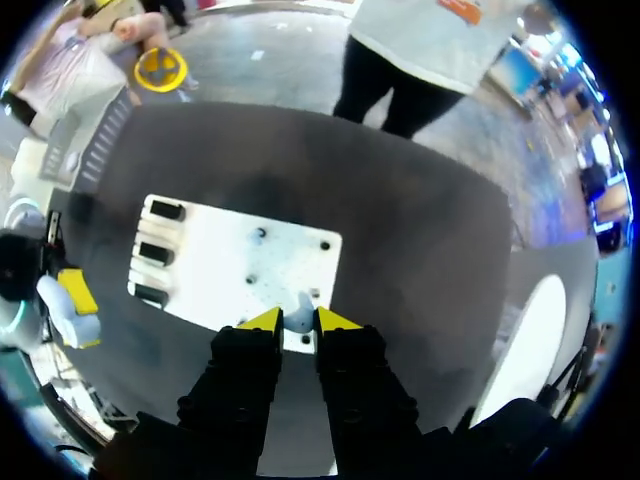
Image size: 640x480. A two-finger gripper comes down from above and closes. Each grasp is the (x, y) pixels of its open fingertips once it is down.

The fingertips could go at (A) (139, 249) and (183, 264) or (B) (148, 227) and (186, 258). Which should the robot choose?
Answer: A

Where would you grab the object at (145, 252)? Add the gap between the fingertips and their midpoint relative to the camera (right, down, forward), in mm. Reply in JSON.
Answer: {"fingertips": [[157, 267], [163, 238]], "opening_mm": 42, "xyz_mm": [-205, 28, 242]}

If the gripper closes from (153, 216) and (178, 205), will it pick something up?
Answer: No

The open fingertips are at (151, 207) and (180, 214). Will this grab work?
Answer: No

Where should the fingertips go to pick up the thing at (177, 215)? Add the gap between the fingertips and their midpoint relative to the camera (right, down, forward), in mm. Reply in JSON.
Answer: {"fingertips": [[167, 226], [174, 198]], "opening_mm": 42, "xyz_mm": [-192, -30, 252]}

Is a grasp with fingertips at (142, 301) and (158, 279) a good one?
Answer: Yes

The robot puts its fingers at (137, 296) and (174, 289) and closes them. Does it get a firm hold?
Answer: Yes

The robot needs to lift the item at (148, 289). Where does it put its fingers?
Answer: [[152, 307], [157, 279]]

